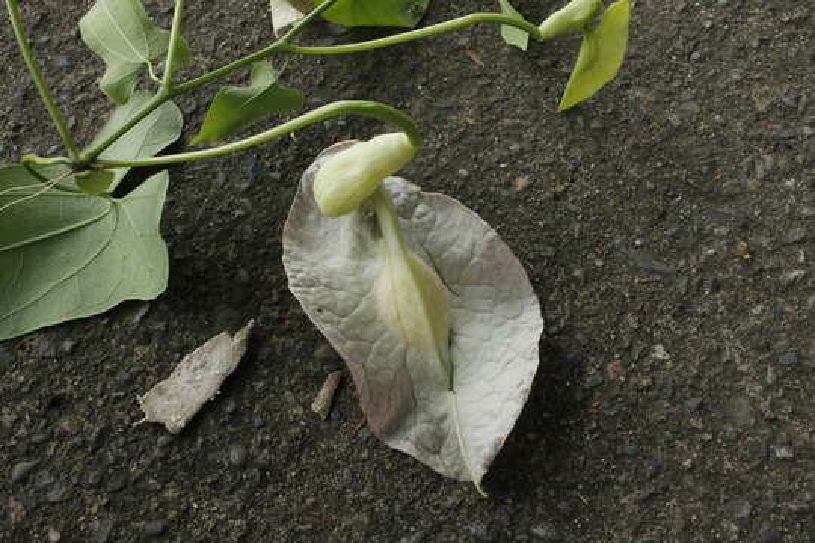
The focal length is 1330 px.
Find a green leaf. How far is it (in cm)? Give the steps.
Pixel: (248, 104)
Opposite edges: (190, 142), (299, 91)
Span in pixels = sqrt((299 - 190)^2 + (142 - 91)^2) = 120 px
True span ≈ 4.2 cm
Depth = focal length * true span / span in pixels = 1330 * 4.2 / 120 = 46.5 cm
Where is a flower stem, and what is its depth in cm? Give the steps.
Pixel: (281, 130)
Opposite edges: (94, 166), (402, 112)
Span in pixels = sqrt((402 - 94)^2 + (166 - 112)^2) = 313 px
True span ≈ 9.8 cm
Depth = focal length * true span / span in pixels = 1330 * 9.8 / 313 = 41.6 cm
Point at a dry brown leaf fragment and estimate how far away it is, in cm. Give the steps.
Pixel: (195, 380)
Opposite edges: (147, 421), (254, 323)
Span in pixels = sqrt((254 - 147)^2 + (421 - 323)^2) = 145 px
True span ≈ 5.1 cm
Depth = focal length * true span / span in pixels = 1330 * 5.1 / 145 = 46.8 cm
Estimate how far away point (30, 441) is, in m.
0.467
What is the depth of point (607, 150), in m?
0.501
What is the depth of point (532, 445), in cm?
45.1
